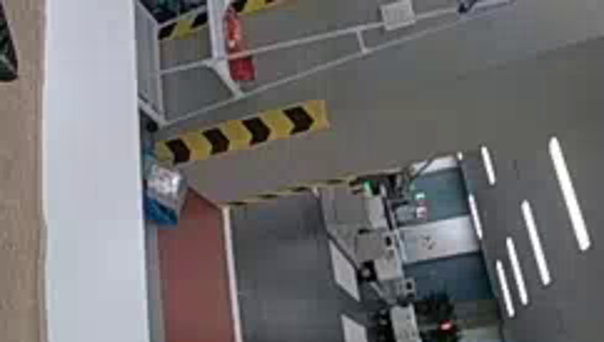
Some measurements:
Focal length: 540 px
Can you tell me whether pixel (330, 250) or pixel (23, 106) is closer to the camera? Answer in JSON.
Answer: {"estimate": "pixel (23, 106)"}
Let me know the depth of pixel (305, 118). Measure in meters. Answer in JSON.
Answer: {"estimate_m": 2.33}
Which is the more distant of pixel (108, 26) and pixel (101, 275)? Answer in JSON.
Answer: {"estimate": "pixel (108, 26)"}
Compute the depth of pixel (213, 103) in camera coordinates. Measure in meters. Answer in JSON.
Answer: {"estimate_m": 2.41}
